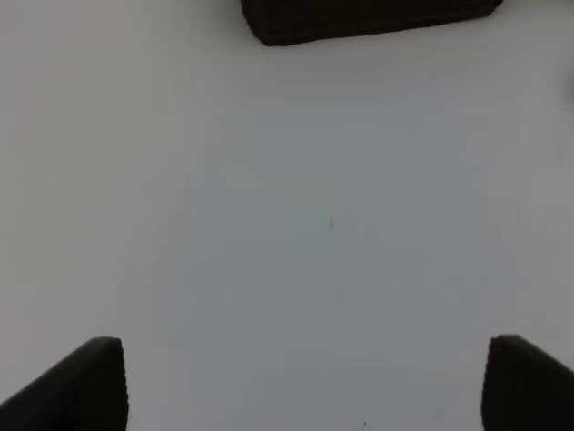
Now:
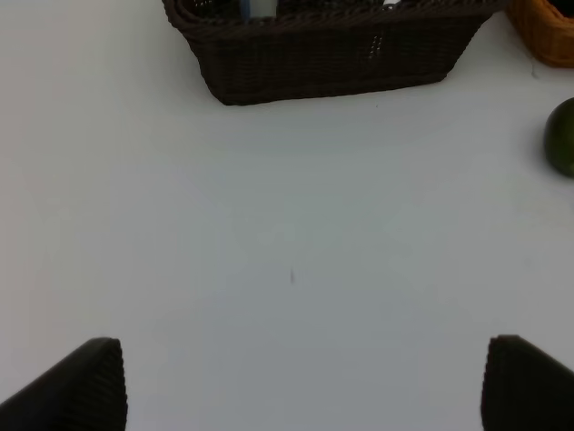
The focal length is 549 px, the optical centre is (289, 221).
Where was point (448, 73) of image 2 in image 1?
[496, 7]
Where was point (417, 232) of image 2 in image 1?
[458, 175]
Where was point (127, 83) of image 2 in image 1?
[170, 24]
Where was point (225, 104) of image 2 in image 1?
[267, 44]
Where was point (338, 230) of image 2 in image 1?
[379, 173]
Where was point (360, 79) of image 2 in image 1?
[404, 16]
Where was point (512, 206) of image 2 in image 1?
[556, 148]
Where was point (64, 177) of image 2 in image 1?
[115, 122]
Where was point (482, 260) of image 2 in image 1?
[523, 203]
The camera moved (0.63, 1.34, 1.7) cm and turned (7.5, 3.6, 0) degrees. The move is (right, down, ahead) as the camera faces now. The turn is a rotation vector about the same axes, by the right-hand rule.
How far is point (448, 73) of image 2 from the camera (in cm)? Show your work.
Same point in image 1: (496, 7)
Lens distortion: small
With the camera's turn undone = (496, 7) rotated by (-7.5, -3.6, 0) degrees = (450, 90)
Disparity in y = 90 − 73 = 17 px
Pixels from centre = 90 − 221 = -131 px
Depth = (focal length × move down − pixels from centre × move ahead) ÷ disparity = (549 × 1.34 − (-131) × 1.7) ÷ 17 = (735.66 − (-222.7)) ÷ 17 = 958.36 ÷ 17 = 56.4 cm
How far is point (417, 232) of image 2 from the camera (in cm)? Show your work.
Same point in image 1: (458, 175)
Lens distortion: small
With the camera's turn undone = (458, 175) rotated by (-7.5, -3.6, 0) degrees = (421, 247)
Disparity in y = 247 − 232 = 15 px
Pixels from centre = 247 − 221 = 26 px
Depth = (focal length × move down − pixels from centre × move ahead) ÷ disparity = (549 × 1.34 − 26 × 1.7) ÷ 15 = (735.66 − 44.2) ÷ 15 = 691.46 ÷ 15 = 46.1 cm
